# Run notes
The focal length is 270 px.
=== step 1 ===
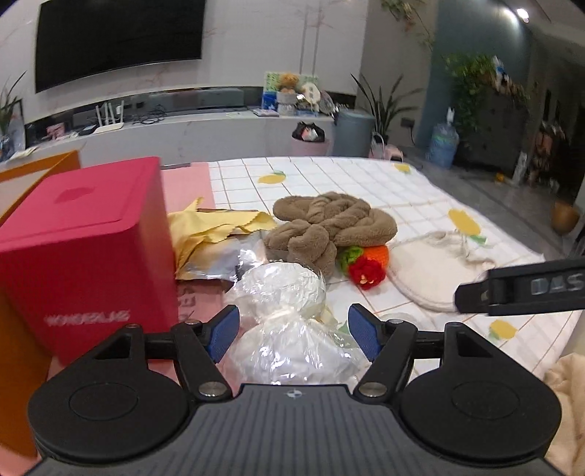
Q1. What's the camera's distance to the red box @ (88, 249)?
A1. 0.107 m.

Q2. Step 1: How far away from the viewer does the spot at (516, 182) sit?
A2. The spot at (516, 182) sits about 2.456 m away.

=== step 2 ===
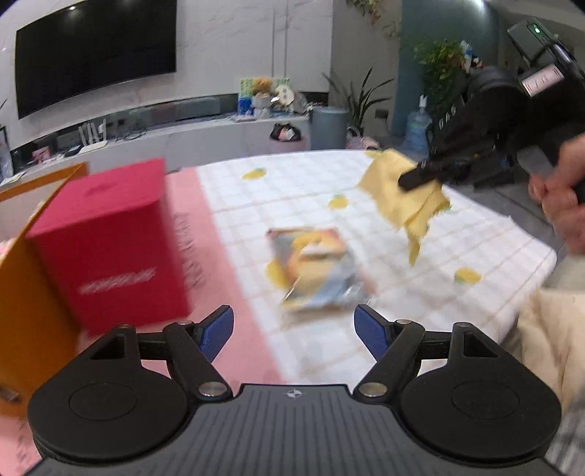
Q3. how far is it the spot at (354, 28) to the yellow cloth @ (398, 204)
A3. My estimate is 2.250 m.

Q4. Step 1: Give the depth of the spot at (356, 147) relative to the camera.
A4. 1.571 m or so.

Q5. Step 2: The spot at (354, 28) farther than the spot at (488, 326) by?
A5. My estimate is 1.448 m.

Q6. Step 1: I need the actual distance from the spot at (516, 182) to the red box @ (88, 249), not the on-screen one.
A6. About 3.724 m apart.

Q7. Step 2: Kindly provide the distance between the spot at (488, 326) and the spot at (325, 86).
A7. Just about 2.108 m.

